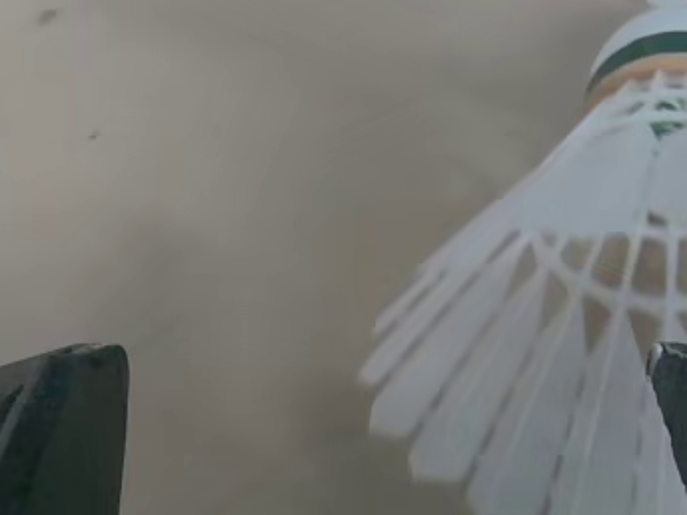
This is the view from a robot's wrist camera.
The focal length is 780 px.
1. what is distance between the white feather shuttlecock located at column 630, row 324 and the spot at column 230, row 10
Measure in millimetres. Roughly is fine. Tell me briefly.
Looks like 90 millimetres.
2. Length of the straight line joining the spot at column 52, row 10 and the spot at column 86, row 340 (millimetres)? Roughly is fine. Answer in a sentence.
I'd say 72 millimetres.
3. I want the one farther from the camera, the spot at column 456, row 88 or the white feather shuttlecock located at column 630, row 324. Tell me briefly.
The spot at column 456, row 88, by depth.
4. Tell me which of the spot at column 620, row 18 and the spot at column 86, row 340 is more distant from the lens. Tell me briefly.
The spot at column 620, row 18, I'd say.
